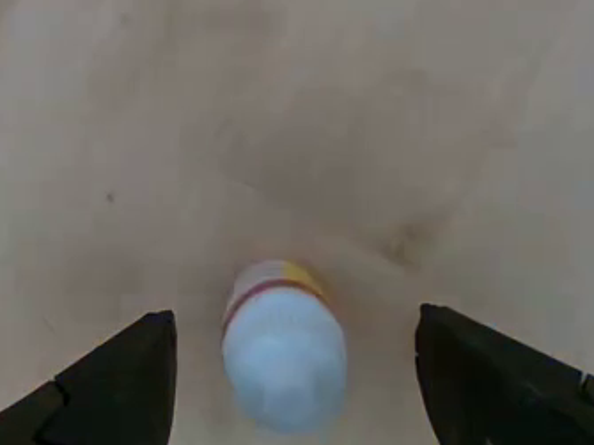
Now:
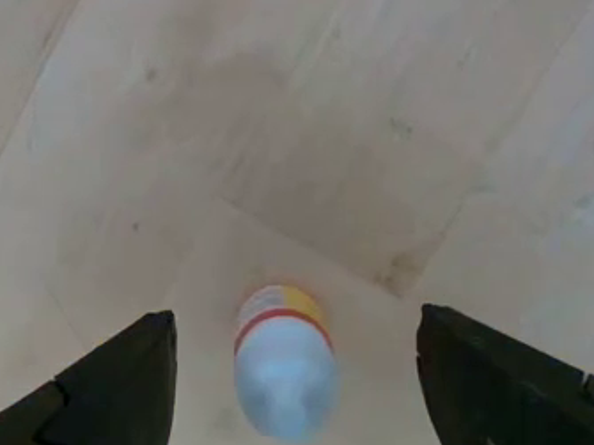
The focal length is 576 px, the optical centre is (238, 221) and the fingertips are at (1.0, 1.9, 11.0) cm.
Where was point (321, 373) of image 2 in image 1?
[327, 354]
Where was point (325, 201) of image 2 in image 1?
[324, 164]
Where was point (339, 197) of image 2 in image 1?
[339, 160]
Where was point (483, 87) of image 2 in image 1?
[494, 35]
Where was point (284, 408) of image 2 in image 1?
[284, 393]
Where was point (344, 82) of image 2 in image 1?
[340, 31]
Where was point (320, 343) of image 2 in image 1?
[326, 319]
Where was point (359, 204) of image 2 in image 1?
[362, 167]
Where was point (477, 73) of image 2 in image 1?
[487, 19]
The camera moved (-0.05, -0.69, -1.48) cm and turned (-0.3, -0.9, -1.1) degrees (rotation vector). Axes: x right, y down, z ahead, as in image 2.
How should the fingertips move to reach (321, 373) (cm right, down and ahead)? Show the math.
Same point in image 1: (327, 354)
Lens distortion: small
Without the rotation = (327, 354) rotated by (0.3, 0.9, 1.1) degrees = (334, 353)
Parallax in y = 353 - 373 = -20 px
Pixels from centre = 353 - 221 = 132 px
Depth = (focal length * move down - pixels from centre * move ahead) / parallax = (576 * (-0.69) - 132 * (-1.48)) / (-20) = (-397.44 - (-195.36)) / (-20) = -202.08 / (-20) = 10.1 cm
Right of the camera = (x - centre x) * depth / focal length = (321 - 238) * 10.1 / 576 = 1.5 cm
Down from the camera = (y - centre y) * depth / focal length = (373 - 221) * 10.1 / 576 = 2.7 cm
Offset = (right, down, depth) - fingertips = (1.5, 2.7, 10.1) - (1.0, 1.9, 11.0) = (0.5, 0.8, -0.9) cm
If I closed now, would that point be between the fingertips? yes
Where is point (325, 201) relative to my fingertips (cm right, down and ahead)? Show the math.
Same point in image 1: (324, 164)
Lens distortion: small
Without the rotation = (324, 164) rotated by (0.3, 0.9, 1.1) degrees = (334, 163)
Parallax in y = 163 - 201 = -38 px
Pixels from centre = 163 - 221 = -58 px
Depth = (focal length * move down - pixels from centre * move ahead) / parallax = (576 * (-0.69) - (-58) * (-1.48)) / (-38) = (-397.44 - 85.84) / (-38) = -483.28 / (-38) = 12.7 cm
Right of the camera = (x - centre x) * depth / focal length = (325 - 238) * 12.7 / 576 = 1.9 cm
Down from the camera = (y - centre y) * depth / focal length = (201 - 221) * 12.7 / 576 = -0.4 cm
Offset = (right, down, depth) - fingertips = (1.9, -0.4, 12.7) - (1.0, 1.9, 11.0) = (0.9, -2.3, 1.7) cm
If I closed now, would that point be between the fingertips? no
